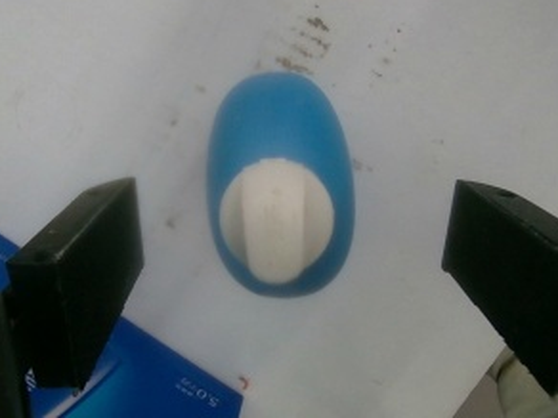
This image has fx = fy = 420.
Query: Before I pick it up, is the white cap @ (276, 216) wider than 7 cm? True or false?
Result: false
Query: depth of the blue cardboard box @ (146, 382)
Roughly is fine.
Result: Around 27 cm.
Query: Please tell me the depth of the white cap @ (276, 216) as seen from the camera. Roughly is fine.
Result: Around 11 cm.
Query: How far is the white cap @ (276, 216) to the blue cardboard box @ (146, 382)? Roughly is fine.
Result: ~22 cm
